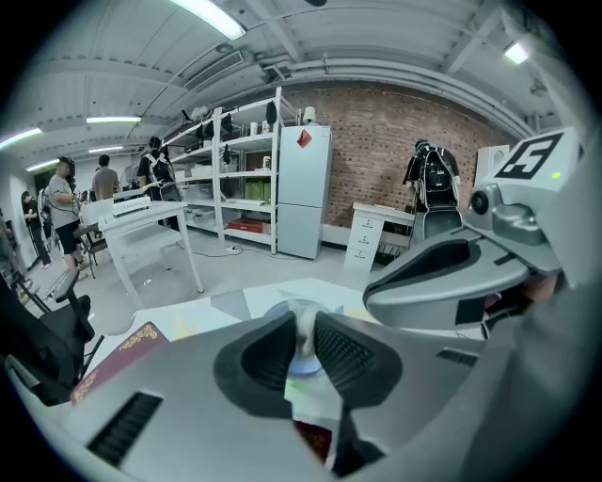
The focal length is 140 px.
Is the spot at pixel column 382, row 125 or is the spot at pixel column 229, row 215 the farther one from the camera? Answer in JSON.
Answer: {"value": "spot at pixel column 229, row 215"}
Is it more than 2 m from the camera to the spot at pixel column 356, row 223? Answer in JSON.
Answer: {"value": false}
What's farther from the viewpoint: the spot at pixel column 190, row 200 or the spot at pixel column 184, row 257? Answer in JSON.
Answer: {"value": "spot at pixel column 190, row 200"}
